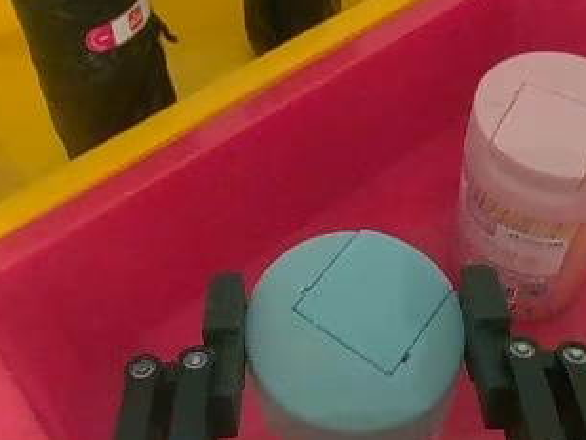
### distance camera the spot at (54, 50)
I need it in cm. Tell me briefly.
Depth: 23.7 cm.

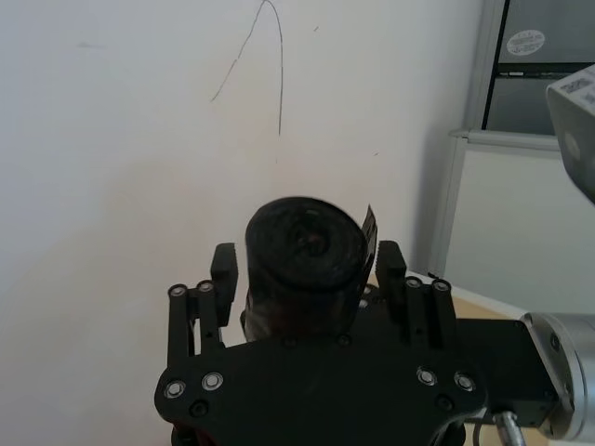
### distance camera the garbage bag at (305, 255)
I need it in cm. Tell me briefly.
Depth: 14.2 cm.

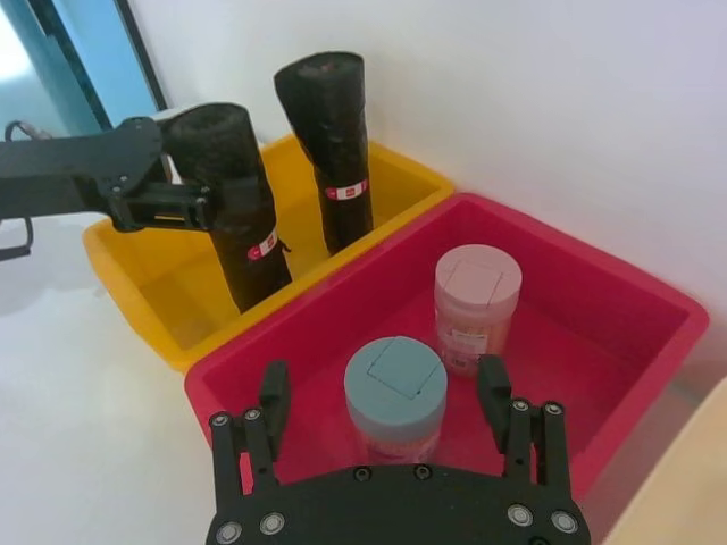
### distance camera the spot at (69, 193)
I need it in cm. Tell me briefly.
Depth: 22.9 cm.

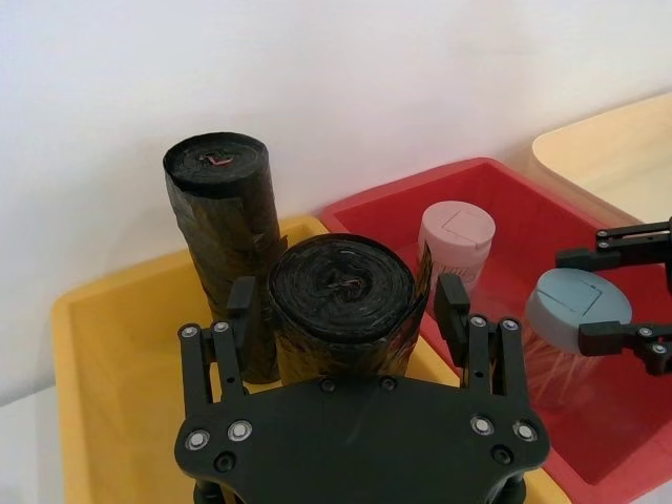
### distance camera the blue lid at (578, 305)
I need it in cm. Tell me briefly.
Depth: 22.9 cm.

